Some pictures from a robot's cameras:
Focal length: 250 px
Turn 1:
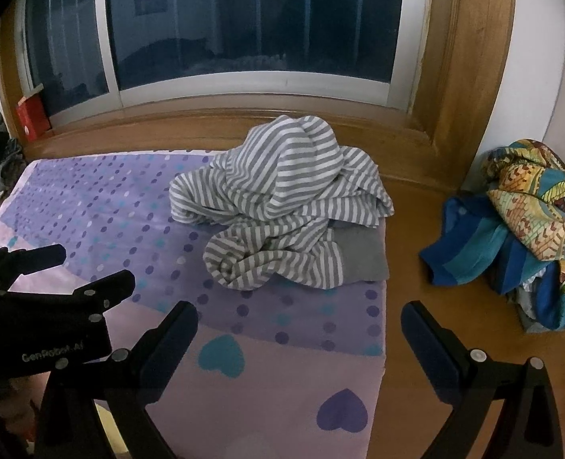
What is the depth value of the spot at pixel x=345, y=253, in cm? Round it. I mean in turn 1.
The depth is 26 centimetres.
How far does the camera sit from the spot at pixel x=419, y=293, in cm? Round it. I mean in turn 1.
Maybe 23 centimetres.
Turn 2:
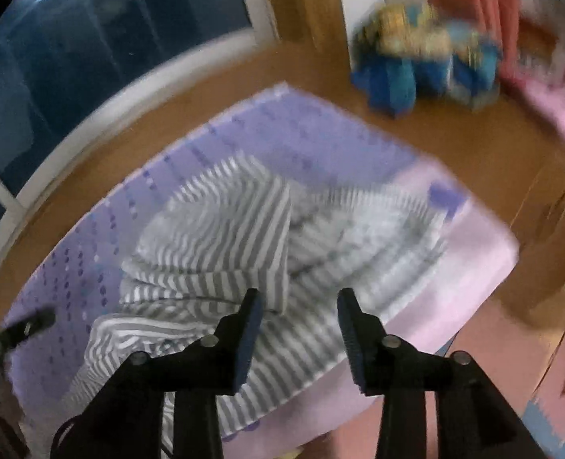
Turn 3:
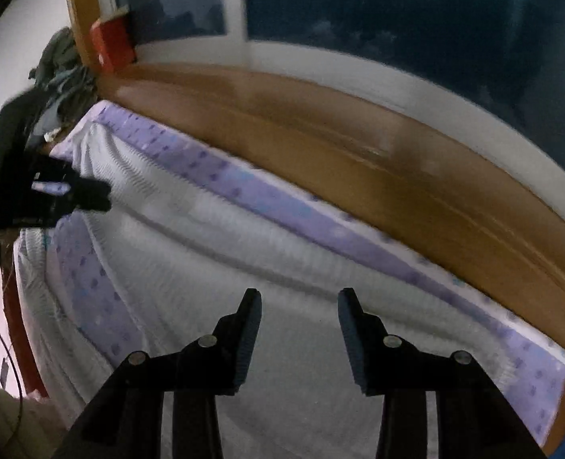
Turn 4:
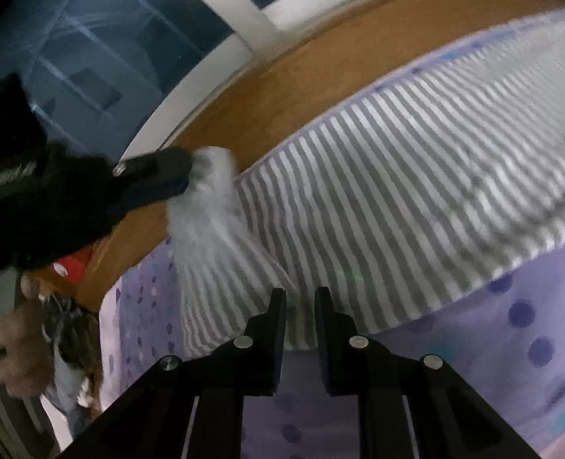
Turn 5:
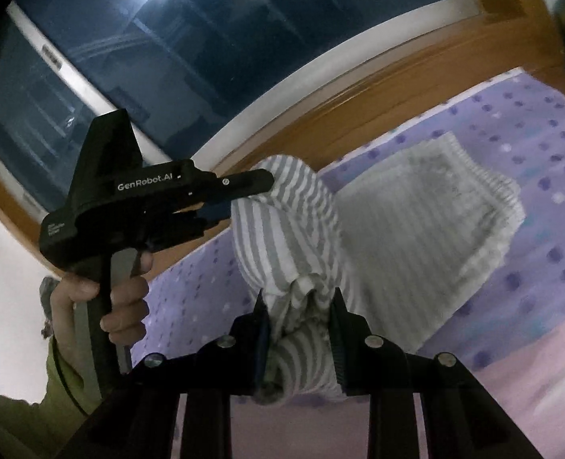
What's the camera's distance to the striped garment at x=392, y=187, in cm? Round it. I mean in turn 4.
Around 11 centimetres.
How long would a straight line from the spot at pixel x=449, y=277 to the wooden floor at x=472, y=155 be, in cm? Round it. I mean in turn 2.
Close to 20 centimetres.
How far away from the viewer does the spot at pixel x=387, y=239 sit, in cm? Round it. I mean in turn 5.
Looks like 19 centimetres.
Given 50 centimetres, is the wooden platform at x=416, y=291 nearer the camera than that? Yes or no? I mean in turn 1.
Yes.
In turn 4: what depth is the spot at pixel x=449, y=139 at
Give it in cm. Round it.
Estimated at 10 centimetres.
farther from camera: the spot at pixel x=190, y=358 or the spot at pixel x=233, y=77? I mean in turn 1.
Looks like the spot at pixel x=233, y=77.
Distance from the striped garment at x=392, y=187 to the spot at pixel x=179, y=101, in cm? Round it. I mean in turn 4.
It's about 28 centimetres.
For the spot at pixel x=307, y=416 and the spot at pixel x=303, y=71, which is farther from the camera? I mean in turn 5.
The spot at pixel x=303, y=71 is farther.
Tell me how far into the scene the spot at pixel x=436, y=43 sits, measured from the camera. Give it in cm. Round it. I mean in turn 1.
Around 23 centimetres.
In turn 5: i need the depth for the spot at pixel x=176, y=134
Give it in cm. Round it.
Looks like 41 centimetres.
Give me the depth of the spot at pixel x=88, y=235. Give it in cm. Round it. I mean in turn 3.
It's about 25 centimetres away.
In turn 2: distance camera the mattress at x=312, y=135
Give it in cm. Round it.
I'd estimate 31 centimetres.
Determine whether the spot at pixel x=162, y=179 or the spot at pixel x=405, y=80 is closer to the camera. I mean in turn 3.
The spot at pixel x=405, y=80 is nearer.
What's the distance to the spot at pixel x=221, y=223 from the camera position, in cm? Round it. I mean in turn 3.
About 24 centimetres.
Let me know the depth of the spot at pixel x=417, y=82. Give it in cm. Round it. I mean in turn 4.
Approximately 12 centimetres.
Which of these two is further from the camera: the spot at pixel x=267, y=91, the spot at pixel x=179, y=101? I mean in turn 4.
The spot at pixel x=179, y=101 is the farther one.
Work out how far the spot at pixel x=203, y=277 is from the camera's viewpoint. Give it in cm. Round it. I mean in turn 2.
The depth is 18 centimetres.
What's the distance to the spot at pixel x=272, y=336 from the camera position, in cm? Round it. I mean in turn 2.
Approximately 17 centimetres.
